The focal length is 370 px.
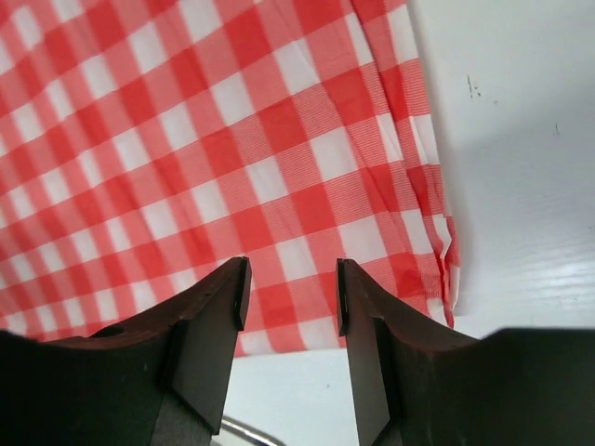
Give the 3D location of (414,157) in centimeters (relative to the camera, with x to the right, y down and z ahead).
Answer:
(6.8, -4.0, 23.0)

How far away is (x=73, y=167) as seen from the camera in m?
0.34

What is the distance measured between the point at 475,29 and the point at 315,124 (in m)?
0.11

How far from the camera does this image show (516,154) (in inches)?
8.67

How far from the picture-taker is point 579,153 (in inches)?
8.23

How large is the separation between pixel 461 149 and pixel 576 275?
0.11 meters

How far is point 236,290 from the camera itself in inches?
5.37

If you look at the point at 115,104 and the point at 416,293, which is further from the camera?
the point at 115,104

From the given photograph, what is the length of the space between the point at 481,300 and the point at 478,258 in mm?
31

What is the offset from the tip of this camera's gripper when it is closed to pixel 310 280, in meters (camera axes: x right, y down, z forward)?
(0.009, 0.027, 0.131)

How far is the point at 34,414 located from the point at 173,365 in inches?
1.32

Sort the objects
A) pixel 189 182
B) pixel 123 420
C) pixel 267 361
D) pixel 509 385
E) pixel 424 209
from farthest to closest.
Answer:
pixel 267 361 → pixel 189 182 → pixel 424 209 → pixel 123 420 → pixel 509 385

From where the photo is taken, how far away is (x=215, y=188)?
294mm

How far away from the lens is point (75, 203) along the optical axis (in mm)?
352

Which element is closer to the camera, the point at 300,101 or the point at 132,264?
the point at 300,101

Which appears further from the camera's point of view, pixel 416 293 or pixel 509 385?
pixel 416 293

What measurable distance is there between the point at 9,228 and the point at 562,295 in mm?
520

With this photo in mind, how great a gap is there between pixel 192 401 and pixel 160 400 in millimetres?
21

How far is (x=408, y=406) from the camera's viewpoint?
5.9cm

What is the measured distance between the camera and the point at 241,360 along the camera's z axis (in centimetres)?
34.4

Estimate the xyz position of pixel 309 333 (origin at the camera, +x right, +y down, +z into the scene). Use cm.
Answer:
(0.2, 8.7, 28.2)

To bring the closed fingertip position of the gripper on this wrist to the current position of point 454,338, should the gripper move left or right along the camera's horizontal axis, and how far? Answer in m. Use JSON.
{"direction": "right", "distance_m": 0.035}

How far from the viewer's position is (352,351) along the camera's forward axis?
0.374 feet

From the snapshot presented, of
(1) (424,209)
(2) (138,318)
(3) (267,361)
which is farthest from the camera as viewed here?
(3) (267,361)

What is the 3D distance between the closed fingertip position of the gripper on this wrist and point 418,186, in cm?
12.2

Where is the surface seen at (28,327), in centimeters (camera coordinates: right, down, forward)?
(-33.7, 13.0, 43.7)

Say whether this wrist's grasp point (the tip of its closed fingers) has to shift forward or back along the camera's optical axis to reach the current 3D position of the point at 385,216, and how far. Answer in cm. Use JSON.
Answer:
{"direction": "forward", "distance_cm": 10.1}
